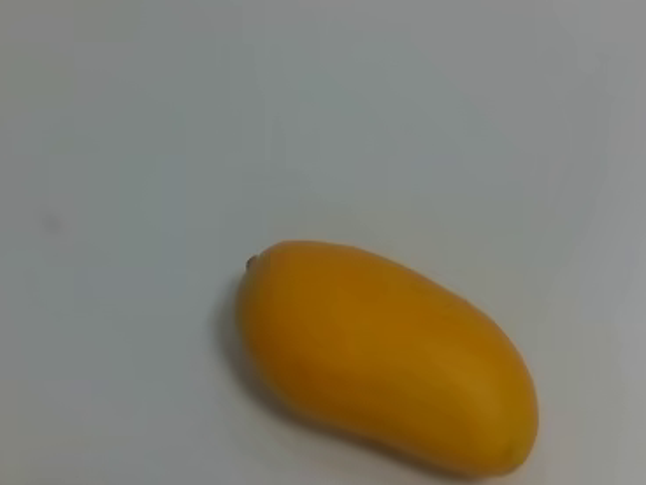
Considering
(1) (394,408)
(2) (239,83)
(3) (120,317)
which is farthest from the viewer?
(2) (239,83)

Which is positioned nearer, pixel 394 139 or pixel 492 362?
pixel 492 362

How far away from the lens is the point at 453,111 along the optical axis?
19.27 inches

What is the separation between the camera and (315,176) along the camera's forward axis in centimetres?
46.8

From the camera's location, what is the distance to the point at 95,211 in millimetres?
459

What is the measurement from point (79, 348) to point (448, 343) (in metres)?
0.15

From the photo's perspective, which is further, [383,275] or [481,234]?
[481,234]

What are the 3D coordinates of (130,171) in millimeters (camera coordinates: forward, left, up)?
(471, 85, 31)

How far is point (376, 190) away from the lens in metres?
0.46

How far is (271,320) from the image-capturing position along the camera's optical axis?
373 mm

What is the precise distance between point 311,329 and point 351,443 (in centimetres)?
5.5

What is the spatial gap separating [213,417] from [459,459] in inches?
3.76

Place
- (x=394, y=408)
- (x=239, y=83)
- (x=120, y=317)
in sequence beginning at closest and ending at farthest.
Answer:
(x=394, y=408) < (x=120, y=317) < (x=239, y=83)

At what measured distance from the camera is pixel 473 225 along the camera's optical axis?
1.483ft

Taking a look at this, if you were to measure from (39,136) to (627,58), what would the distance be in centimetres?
27.5

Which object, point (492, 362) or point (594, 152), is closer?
point (492, 362)

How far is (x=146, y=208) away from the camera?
18.07 inches

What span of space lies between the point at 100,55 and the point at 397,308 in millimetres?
226

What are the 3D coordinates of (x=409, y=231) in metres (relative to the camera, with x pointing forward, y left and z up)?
(0.451, -0.037, 0.005)

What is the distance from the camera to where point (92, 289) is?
0.43m

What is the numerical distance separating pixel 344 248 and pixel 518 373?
0.08 metres

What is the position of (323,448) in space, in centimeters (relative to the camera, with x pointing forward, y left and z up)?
(39.4, 0.0, -7.6)

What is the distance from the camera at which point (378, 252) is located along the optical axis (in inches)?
17.49
